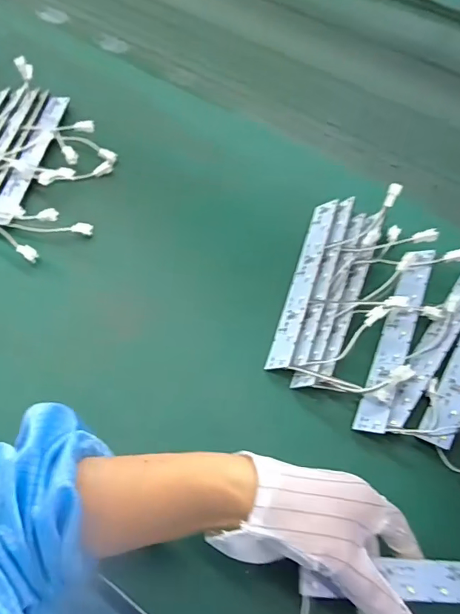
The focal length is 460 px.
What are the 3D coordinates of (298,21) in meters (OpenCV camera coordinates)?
(0.100, -0.423, 0.784)

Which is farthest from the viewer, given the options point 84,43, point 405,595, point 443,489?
point 84,43

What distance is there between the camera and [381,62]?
754 millimetres

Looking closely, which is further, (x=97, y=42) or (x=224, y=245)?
(x=97, y=42)

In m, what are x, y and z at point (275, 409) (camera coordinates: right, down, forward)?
(0.038, 0.091, 0.391)

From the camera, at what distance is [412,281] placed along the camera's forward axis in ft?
1.459

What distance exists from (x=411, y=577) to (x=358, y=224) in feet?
1.029

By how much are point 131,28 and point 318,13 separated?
29.1 cm

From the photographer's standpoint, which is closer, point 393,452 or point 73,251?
point 393,452

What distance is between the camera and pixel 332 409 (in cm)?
38.2

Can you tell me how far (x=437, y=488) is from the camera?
0.361 metres

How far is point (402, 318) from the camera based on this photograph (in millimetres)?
423

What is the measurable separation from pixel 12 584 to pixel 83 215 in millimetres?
347

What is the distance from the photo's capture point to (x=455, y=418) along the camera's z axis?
1.209 ft

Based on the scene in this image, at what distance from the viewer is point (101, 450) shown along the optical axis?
30.7cm

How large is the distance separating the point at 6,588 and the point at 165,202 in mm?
396

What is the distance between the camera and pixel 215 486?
0.828ft

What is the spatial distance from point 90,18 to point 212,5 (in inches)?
8.15

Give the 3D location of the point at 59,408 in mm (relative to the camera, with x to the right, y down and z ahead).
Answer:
(-113, 69, 290)

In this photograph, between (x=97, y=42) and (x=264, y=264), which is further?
(x=97, y=42)

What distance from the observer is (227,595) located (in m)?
0.306

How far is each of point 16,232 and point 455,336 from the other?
415mm

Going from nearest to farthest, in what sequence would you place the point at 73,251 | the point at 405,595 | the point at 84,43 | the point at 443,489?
1. the point at 405,595
2. the point at 443,489
3. the point at 73,251
4. the point at 84,43
